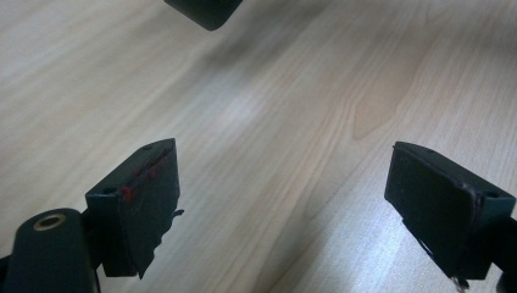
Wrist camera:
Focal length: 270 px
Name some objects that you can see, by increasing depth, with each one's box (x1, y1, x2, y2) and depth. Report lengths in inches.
black plastic object: [2, 209, 96, 293], 2.4 in
black plastic object: [85, 139, 179, 277], 3.1 in
black plastic object: [385, 142, 516, 280], 3.2 in

